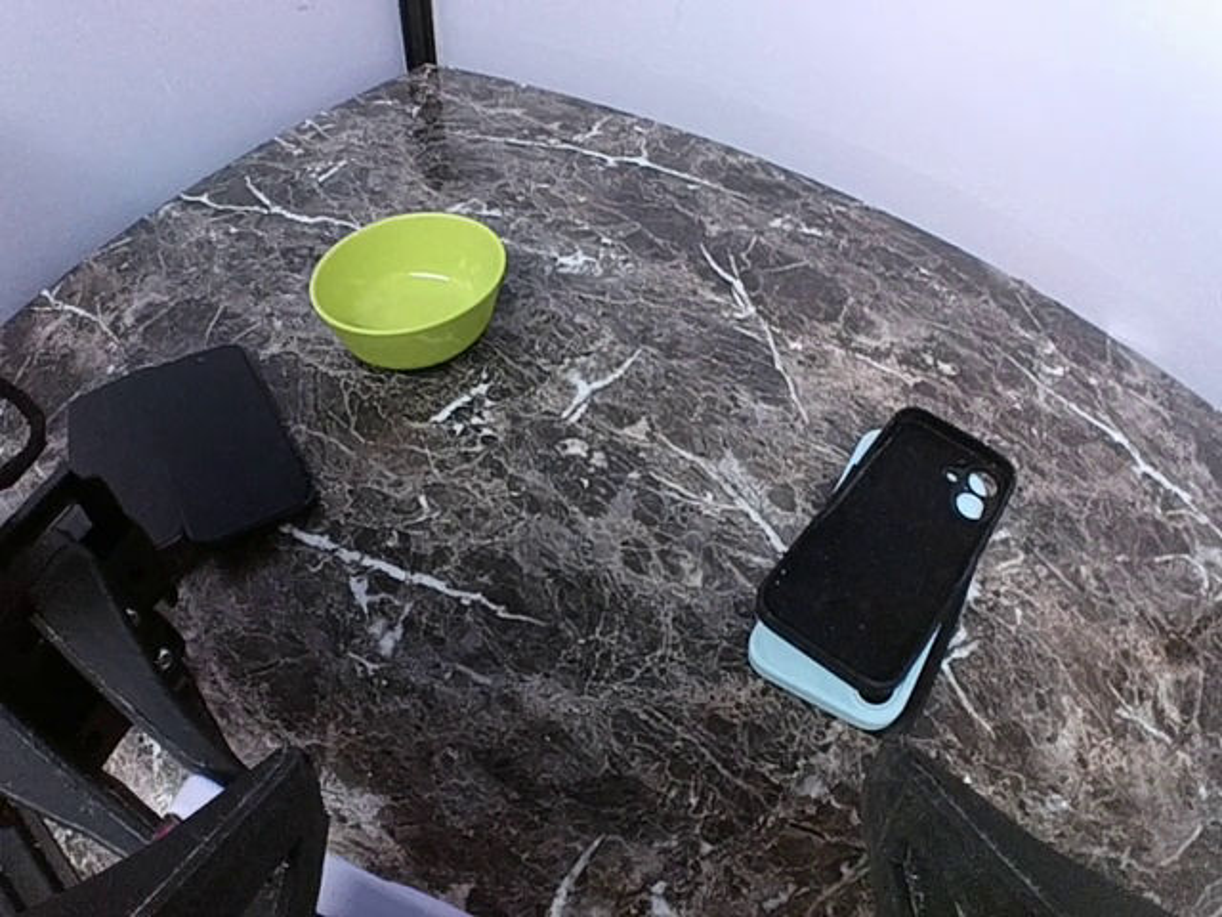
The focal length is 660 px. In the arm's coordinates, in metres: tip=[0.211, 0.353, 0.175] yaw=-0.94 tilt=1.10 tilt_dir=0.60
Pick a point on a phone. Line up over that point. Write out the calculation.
Phone: at (881, 568)
Going straight down, the gripper lands at: (571, 852)
Gap right in the image ≈ 0.136 m
Gap up in the image ≈ 0.113 m
Image right, in the arm's axes = (cos(yaw), sin(yaw)) = (cos(-0.94), sin(-0.94)) = (0.590, -0.808)
Image up, in the arm's axes = (-sin(yaw), cos(yaw)) = (0.808, 0.590)
Move = gap right × image right + gap up × image up = 0.136 × (0.590, -0.808) + 0.113 × (0.808, 0.590) = (0.172, -0.043) m
Target = tip + move = (0.211, 0.353) + (0.172, -0.043) = (0.383, 0.310) m
Distance to move = √(0.172² + (-0.043)²) = 0.177 m
Lined up before moving (within 0.02 m)? 0.177 ≥ 0.02, so no
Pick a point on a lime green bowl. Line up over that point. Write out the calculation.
Lime green bowl: at (405, 287)
Going straight down, the gripper lands at: (571, 852)
Gap right in the image ≈ -0.113 m
Gap up in the image ≈ 0.310 m
Image right, in the arm's axes = (cos(yaw), sin(yaw)) = (cos(-0.94), sin(-0.94)) = (0.590, -0.808)
Image up, in the arm's axes = (-sin(yaw), cos(yaw)) = (0.808, 0.590)
Move = gap right × image right + gap up × image up = -0.113 × (0.590, -0.808) + 0.310 × (0.808, 0.590) = (0.184, 0.274) m
Target = tip + move = (0.211, 0.353) + (0.184, 0.274) = (0.395, 0.627) m
Distance to move = √(0.184² + 0.274²) = 0.330 m
Lined up before moving (within 0.02 m)? 0.330 ≥ 0.02, so no
